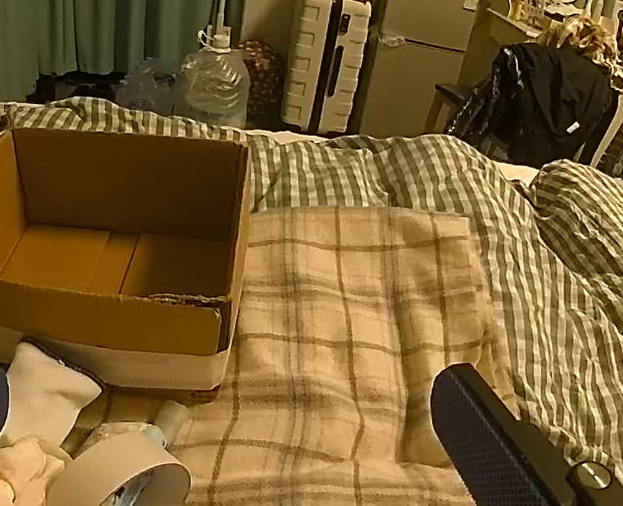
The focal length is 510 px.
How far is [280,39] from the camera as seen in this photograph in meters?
2.250

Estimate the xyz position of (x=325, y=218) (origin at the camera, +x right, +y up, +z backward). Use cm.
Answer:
(1.3, 3.3, -49.5)

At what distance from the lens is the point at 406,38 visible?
1.956 m

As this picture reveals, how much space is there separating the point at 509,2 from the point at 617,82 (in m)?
0.927

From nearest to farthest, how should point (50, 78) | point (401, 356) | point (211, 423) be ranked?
point (211, 423) < point (401, 356) < point (50, 78)

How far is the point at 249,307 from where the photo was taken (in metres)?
0.428

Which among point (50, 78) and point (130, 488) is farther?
point (50, 78)

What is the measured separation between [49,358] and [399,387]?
0.266m

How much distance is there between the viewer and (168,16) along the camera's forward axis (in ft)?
6.737

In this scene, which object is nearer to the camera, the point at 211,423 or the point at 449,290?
the point at 211,423

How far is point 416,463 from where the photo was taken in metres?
0.356

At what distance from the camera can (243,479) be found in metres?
0.304

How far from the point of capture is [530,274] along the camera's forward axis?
1.595ft

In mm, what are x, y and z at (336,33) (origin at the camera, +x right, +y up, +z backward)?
(124, 871, -1905)

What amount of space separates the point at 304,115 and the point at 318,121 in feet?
0.240

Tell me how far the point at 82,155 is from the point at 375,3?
1.864 m

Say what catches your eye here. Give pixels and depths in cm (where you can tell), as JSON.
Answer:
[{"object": "white sock", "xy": [45, 393], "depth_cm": 27.1}, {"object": "water jug", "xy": [219, 87]}, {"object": "open cardboard box", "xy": [91, 256], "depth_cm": 43.8}]

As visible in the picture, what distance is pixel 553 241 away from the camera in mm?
613
